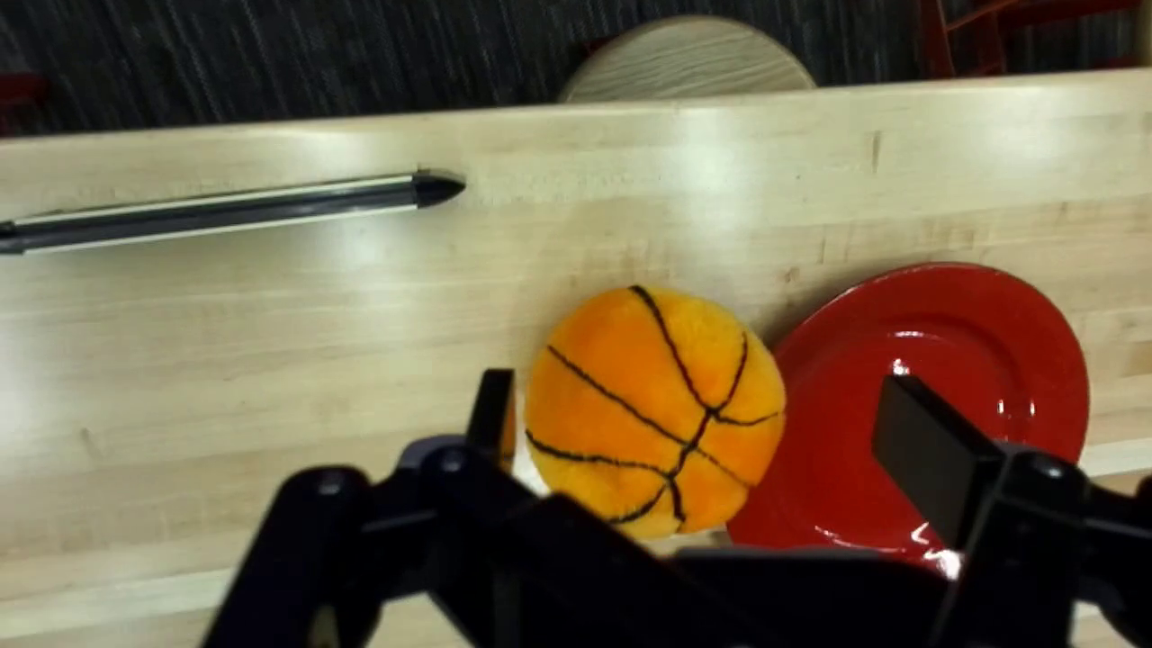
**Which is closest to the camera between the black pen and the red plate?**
The black pen

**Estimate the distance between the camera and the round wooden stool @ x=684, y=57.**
705 millimeters

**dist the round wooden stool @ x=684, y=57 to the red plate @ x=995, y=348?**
435 millimeters

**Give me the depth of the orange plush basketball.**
312 millimeters

